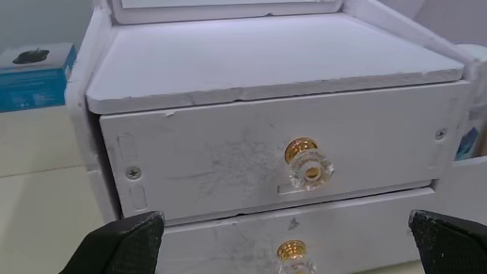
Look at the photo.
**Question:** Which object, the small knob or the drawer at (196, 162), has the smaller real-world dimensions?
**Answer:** The small knob

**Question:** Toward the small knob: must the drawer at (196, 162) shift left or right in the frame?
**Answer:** Right

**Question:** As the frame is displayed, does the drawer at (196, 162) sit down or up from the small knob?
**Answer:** Up

